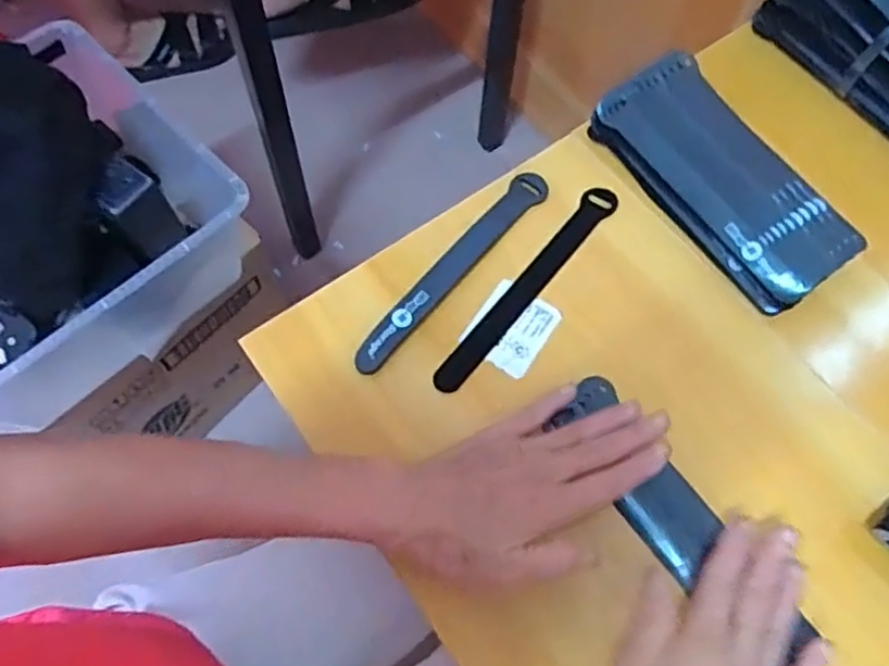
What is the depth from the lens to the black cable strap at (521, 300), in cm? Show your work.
Edges: (609, 190), (436, 388)
Physical size across the line of sight ≈ 18.7 cm
Apparent size = √((609 - 436)² + (388 - 190)²) = 263 px
Focal length ≈ 720 px
Distance = focal length · physical size / apparent size = 720 · 18.7 / 263 = 51.2 cm
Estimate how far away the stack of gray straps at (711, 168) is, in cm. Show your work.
Edges: (625, 81), (818, 284)
Physical size across the line of sight ≈ 20.6 cm
Apparent size = √((818 - 625)² + (284 - 81)²) = 280 px
Distance = focal length · physical size / apparent size = 720 · 20.6 / 280 = 53.0 cm
